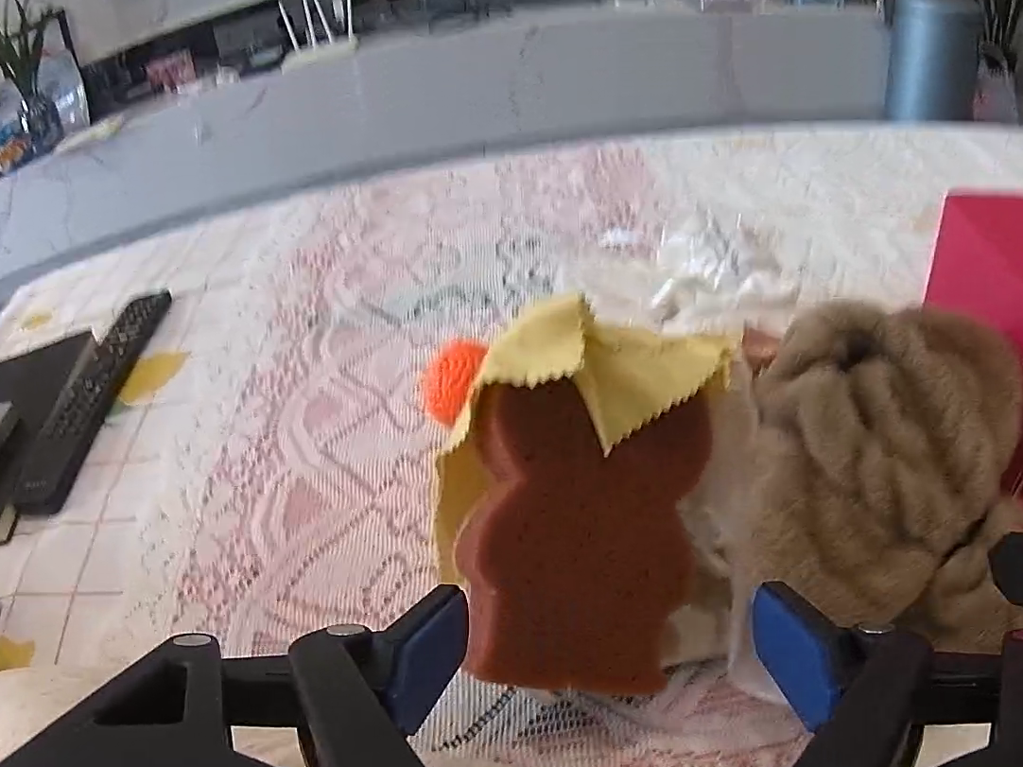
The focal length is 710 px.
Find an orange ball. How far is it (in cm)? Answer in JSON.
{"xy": [450, 374], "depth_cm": 30.3}
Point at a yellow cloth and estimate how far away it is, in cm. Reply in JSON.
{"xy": [607, 374], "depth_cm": 21.8}
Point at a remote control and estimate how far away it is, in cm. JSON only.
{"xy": [92, 392], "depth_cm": 38.1}
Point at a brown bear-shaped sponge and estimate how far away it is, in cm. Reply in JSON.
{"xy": [579, 536], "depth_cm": 21.5}
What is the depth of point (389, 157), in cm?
163.1
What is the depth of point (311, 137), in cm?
154.7
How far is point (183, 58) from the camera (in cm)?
150.6
